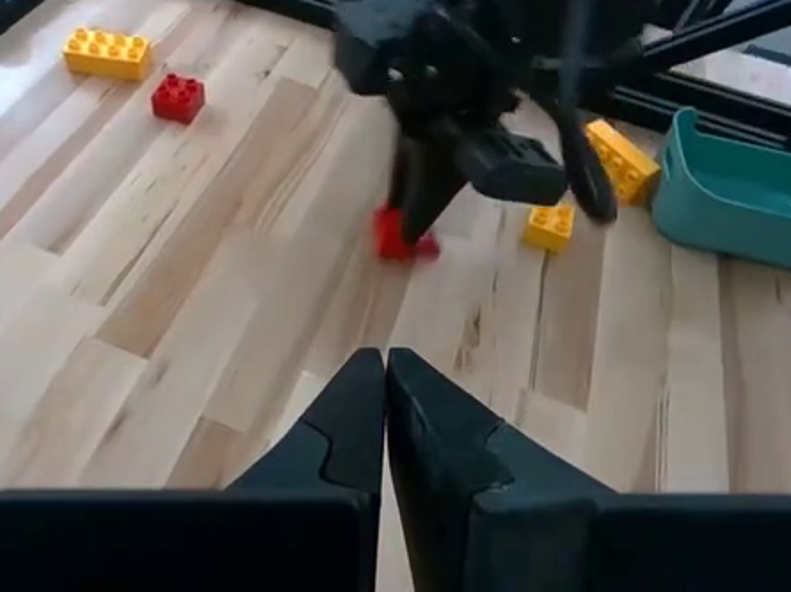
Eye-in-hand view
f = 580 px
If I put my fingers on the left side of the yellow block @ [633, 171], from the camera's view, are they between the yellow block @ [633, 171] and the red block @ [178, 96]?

yes

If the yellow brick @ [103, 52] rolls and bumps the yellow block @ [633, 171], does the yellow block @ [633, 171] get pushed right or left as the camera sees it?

right

